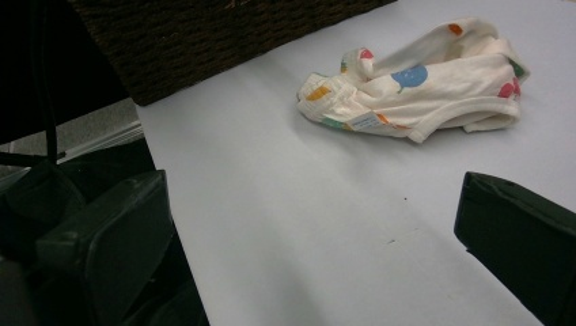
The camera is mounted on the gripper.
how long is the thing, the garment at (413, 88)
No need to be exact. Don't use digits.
Eighteen centimetres.
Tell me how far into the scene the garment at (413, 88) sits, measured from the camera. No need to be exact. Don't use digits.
Twenty-two centimetres.
